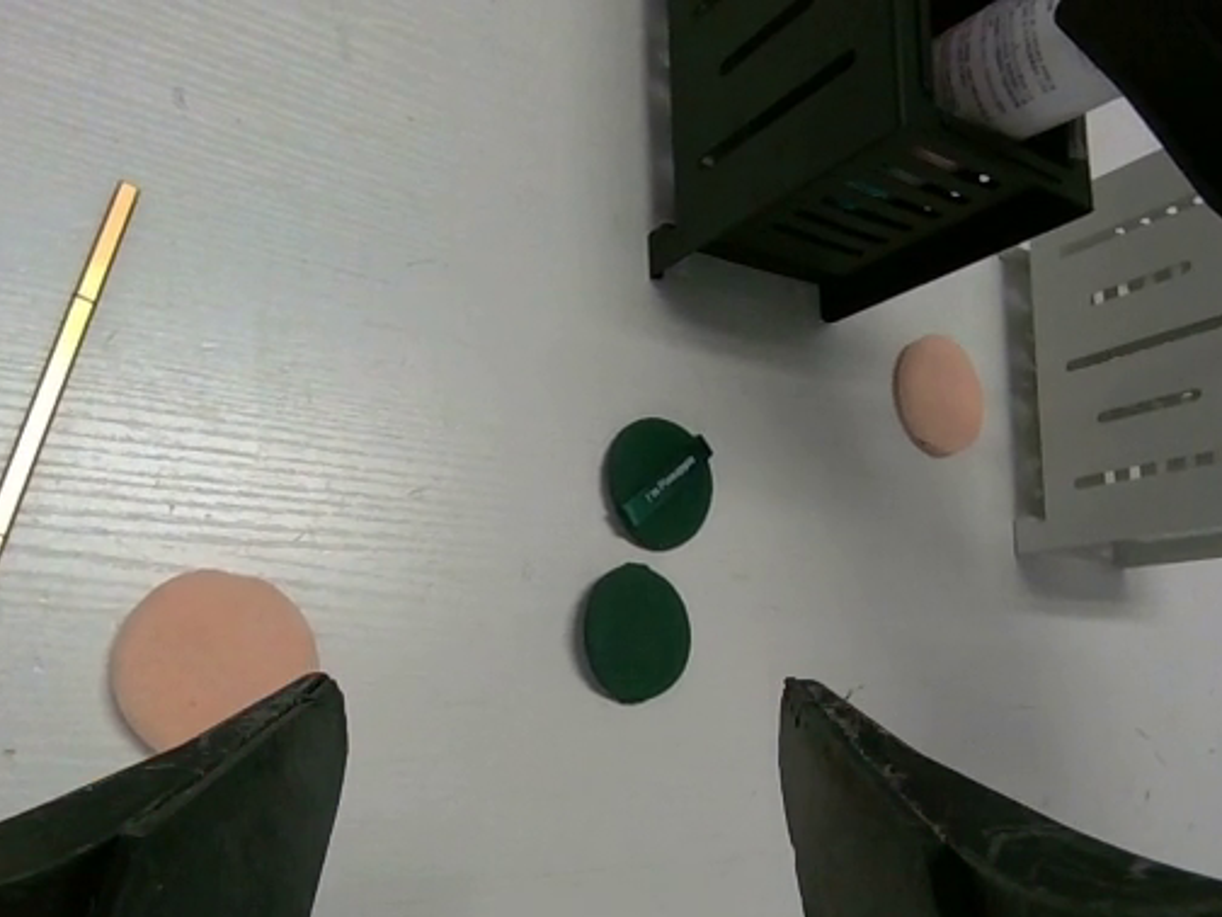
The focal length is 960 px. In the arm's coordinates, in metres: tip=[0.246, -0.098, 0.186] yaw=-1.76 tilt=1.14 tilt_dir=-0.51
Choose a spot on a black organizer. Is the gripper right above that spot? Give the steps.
Black organizer: at (823, 171)
Going straight down, the gripper lands at: (259, 719)
Offset right in the image ≈ 0.147 m
Offset up in the image ≈ 0.181 m
Image right, in the arm's axes = (cos(yaw), sin(yaw)) = (cos(-1.76), sin(-1.76)) = (-0.188, -0.982)
Image up, in the arm's axes = (-sin(yaw), cos(yaw)) = (0.982, -0.188)
Move = offset right * image right + offset up * image up = 0.147 * (-0.188, -0.982) + 0.181 * (0.982, -0.188) = (0.150, -0.178) m
New position = tip + move = (0.246, -0.098) + (0.150, -0.178) = (0.396, -0.276) m
Length of the move = sqrt(0.150^2 + (-0.178)^2) = 0.233 m
Lined up (within 0.02 m)? 0.233 >= 0.02, so no
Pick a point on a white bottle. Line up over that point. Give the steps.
White bottle: at (1012, 73)
Going straight down, the gripper lands at: (259, 719)
Offset right in the image ≈ 0.188 m
Offset up in the image ≈ 0.206 m
Image right, in the arm's axes = (cos(yaw), sin(yaw)) = (cos(-1.76), sin(-1.76)) = (-0.188, -0.982)
Image up, in the arm's axes = (-sin(yaw), cos(yaw)) = (0.982, -0.188)
Move = offset right * image right + offset up * image up = 0.188 * (-0.188, -0.982) + 0.206 * (0.982, -0.188) = (0.167, -0.223) m
New position = tip + move = (0.246, -0.098) + (0.167, -0.223) = (0.413, -0.321) m
Length of the move = sqrt(0.167^2 + (-0.223)^2) = 0.279 m
Lined up before moving (within 0.02 m)? 0.279 >= 0.02, so no
